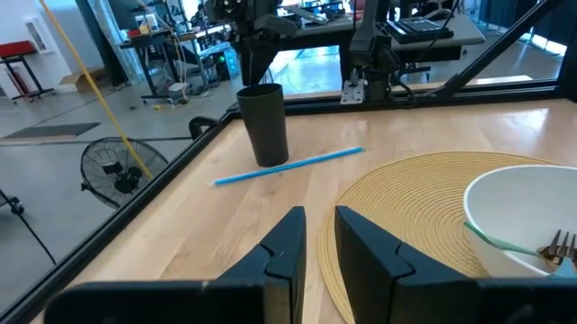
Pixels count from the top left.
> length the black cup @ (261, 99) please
That's around 141 millimetres.
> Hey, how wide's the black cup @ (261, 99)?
My estimate is 65 millimetres.
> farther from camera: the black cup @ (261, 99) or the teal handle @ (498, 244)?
The black cup, by depth.
